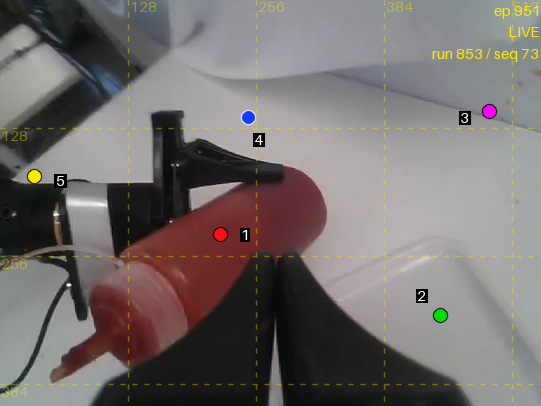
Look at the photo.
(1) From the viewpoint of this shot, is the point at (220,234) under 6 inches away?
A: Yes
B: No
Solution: B
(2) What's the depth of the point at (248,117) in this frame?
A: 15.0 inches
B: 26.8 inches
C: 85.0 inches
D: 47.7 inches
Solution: B
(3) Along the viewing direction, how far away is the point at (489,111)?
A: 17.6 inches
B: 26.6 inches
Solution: A
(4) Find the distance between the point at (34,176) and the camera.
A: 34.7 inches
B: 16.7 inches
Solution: A
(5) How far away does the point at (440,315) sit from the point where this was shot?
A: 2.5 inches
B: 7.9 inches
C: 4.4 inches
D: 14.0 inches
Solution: D
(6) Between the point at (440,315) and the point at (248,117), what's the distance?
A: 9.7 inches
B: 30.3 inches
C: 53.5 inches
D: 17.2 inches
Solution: D
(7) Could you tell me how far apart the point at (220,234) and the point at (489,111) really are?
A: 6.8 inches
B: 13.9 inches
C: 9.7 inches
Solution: B
